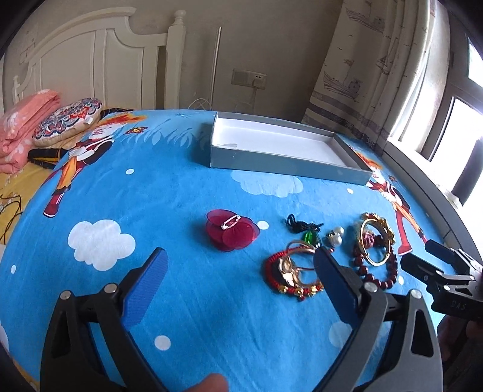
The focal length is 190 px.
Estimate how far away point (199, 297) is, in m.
0.129
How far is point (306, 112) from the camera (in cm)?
72.5
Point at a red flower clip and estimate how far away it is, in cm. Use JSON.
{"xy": [231, 231], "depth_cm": 15.8}
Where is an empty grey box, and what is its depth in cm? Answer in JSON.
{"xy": [284, 163], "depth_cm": 25.5}
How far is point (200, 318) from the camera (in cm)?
11.7
